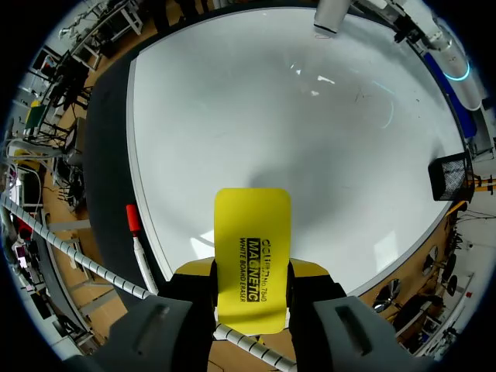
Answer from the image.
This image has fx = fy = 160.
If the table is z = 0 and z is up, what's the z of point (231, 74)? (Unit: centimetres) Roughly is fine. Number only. 0
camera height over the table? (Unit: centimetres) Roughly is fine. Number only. 18
